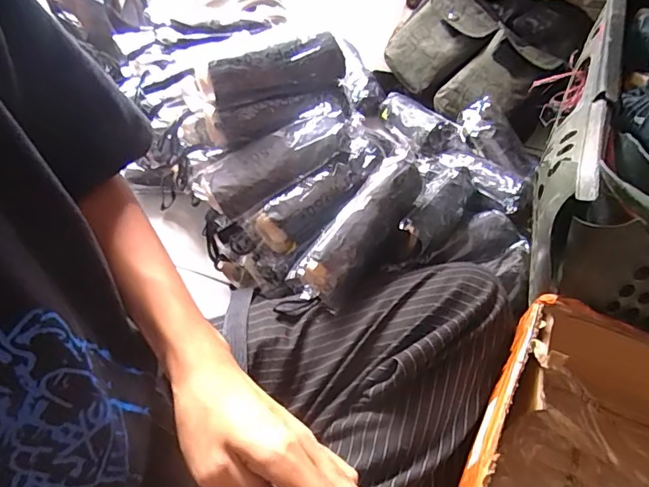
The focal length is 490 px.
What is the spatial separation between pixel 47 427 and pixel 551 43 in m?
0.808

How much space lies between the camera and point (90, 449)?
27.5 cm

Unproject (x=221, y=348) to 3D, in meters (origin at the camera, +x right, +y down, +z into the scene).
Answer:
(-0.069, 0.070, 0.335)

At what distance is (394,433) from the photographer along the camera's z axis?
434 millimetres

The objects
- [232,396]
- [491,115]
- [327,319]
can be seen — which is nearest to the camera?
[232,396]

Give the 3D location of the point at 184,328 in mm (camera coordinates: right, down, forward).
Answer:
(-92, 56, 332)

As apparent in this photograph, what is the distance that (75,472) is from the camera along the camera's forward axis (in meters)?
0.271

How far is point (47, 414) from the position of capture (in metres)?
0.253

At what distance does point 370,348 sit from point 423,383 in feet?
0.196

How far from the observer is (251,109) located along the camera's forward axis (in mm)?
568

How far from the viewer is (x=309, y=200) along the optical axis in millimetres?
545

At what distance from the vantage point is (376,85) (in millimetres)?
838

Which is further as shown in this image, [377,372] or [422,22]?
[422,22]

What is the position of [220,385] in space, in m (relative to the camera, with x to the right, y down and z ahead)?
(-0.064, 0.087, 0.309)

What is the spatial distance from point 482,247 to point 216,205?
31.6cm

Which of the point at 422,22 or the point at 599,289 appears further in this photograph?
the point at 422,22

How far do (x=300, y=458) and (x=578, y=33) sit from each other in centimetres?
73.8

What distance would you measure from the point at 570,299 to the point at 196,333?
1.064ft

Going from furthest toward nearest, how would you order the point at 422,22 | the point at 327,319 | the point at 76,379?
the point at 422,22 > the point at 327,319 > the point at 76,379

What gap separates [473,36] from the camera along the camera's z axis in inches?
28.97

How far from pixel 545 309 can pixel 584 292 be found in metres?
0.038

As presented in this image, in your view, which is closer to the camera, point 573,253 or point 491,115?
point 573,253

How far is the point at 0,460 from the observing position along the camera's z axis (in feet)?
0.784
